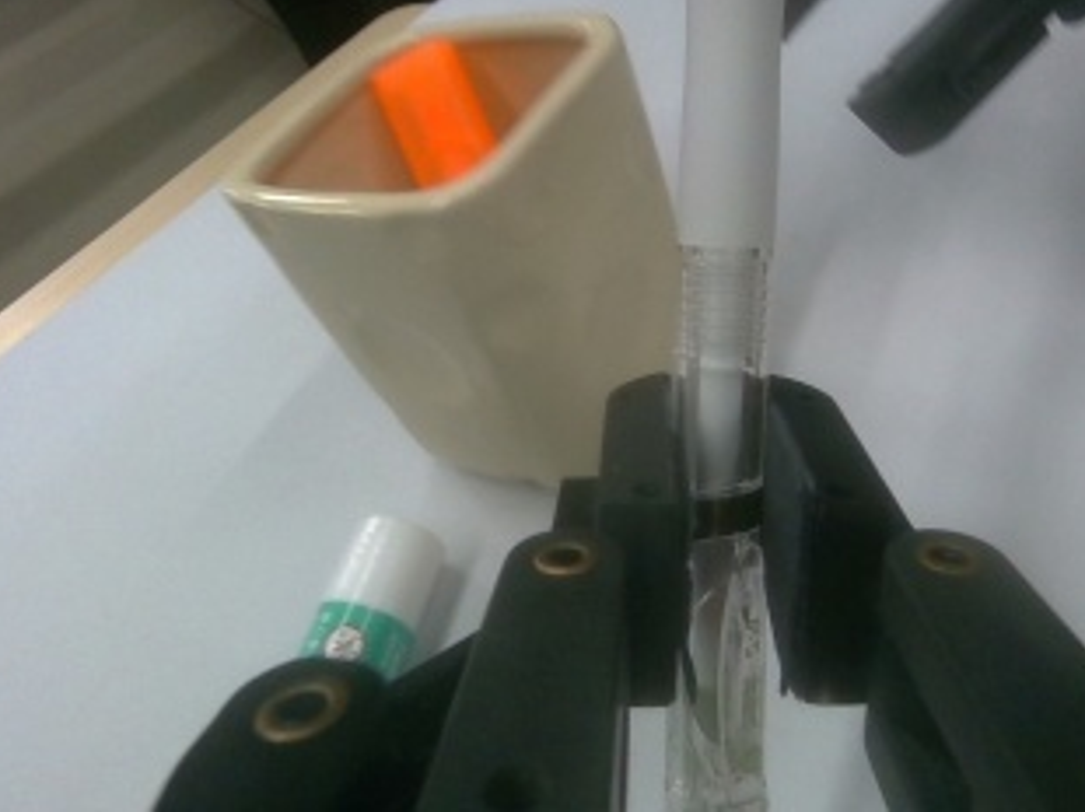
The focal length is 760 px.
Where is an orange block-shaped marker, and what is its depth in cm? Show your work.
Location: (421, 82)
Endpoints: (392, 132), (474, 93)
Apparent size = √((474 − 392)² + (132 − 93)²) = 91 px
Physical size ≈ 2.5 cm
Depth = focal length × physical size ÷ apparent size = 760 × 2.5 ÷ 91 = 20.9 cm
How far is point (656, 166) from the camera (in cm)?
19.8
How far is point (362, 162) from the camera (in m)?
0.20
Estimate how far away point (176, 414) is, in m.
0.30
